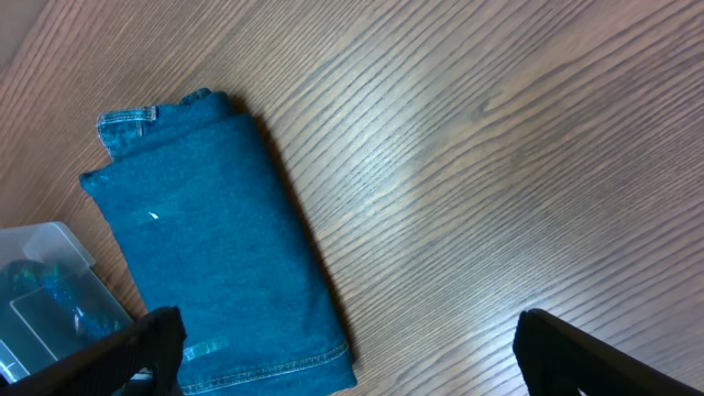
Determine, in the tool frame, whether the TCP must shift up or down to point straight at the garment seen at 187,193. down
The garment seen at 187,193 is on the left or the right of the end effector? left
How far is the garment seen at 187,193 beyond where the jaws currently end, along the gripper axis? 211 millimetres
